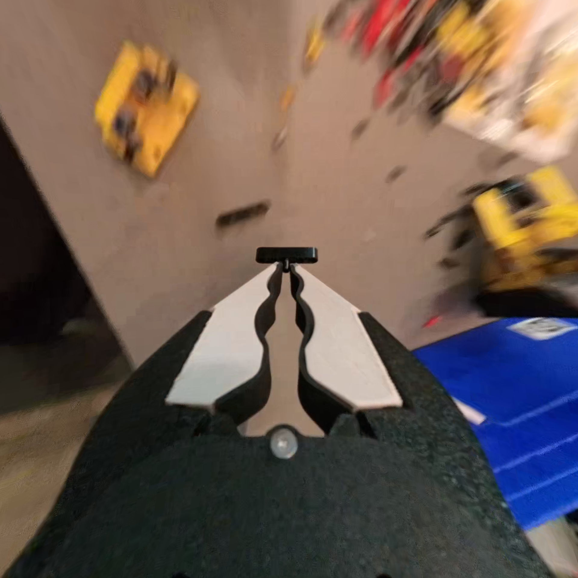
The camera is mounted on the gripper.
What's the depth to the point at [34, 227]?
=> 0.169 metres
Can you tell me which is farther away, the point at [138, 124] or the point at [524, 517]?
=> the point at [524, 517]
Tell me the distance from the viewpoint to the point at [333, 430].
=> 0.058 metres
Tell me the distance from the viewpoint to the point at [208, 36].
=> 0.142 metres
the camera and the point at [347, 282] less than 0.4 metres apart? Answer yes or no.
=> yes
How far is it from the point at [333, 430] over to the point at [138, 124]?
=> 0.180 metres
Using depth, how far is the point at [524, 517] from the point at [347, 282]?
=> 0.339 metres
